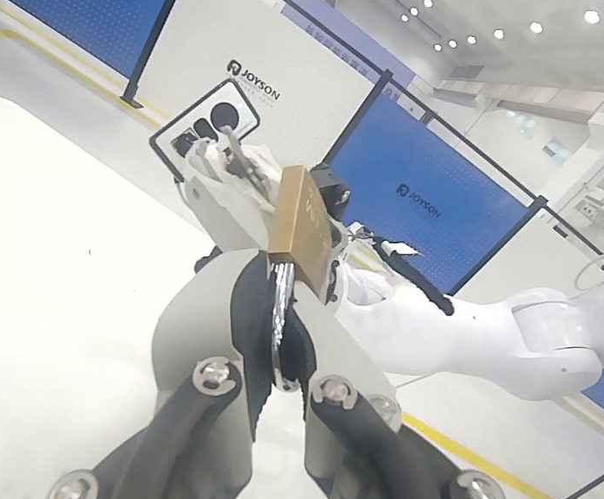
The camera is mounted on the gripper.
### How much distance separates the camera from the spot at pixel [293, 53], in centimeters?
Around 277.1 cm.

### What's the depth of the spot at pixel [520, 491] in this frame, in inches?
It's about 79.0 in away.

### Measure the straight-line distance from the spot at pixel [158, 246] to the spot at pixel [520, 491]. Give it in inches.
roughly 91.1 in

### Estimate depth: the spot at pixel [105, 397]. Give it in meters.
Maybe 0.329 m.

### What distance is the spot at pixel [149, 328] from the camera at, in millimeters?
Roughly 428 mm.

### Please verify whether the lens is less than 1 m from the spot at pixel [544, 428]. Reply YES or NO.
NO

